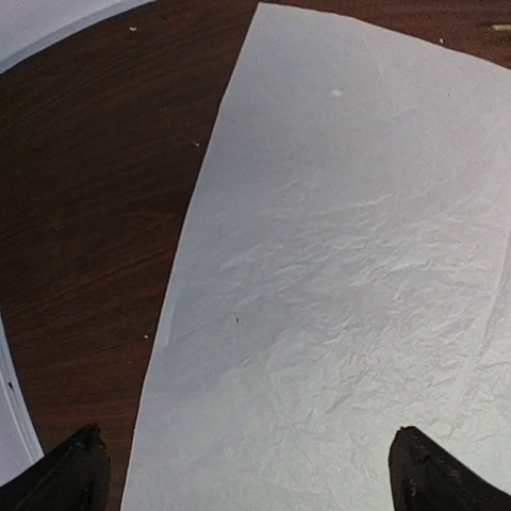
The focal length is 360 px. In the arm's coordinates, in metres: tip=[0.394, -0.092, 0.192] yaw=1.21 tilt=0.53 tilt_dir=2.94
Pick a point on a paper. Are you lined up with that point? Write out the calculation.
Paper: at (375, 277)
Going straight down, the gripper lands at: (268, 357)
Error right in the image ≈ 0.082 m
Error up in the image ≈ 0.062 m
Image right, in the arm's axes = (cos(yaw), sin(yaw)) = (cos(1.21), sin(1.21)) = (0.353, 0.936)
Image up, in the arm's axes = (-sin(yaw), cos(yaw)) = (-0.936, 0.353)
Move = error right * image right + error up * image up = 0.082 * (0.353, 0.936) + 0.062 * (-0.936, 0.353) = (-0.029, 0.099) m
New position = tip + move = (0.394, -0.092) + (-0.029, 0.099) = (0.365, 0.007) m
Distance to move = sqrt((-0.029)^2 + 0.099^2) = 0.103 m
Lined up (within 0.02 m)? 0.103 >= 0.02, so no
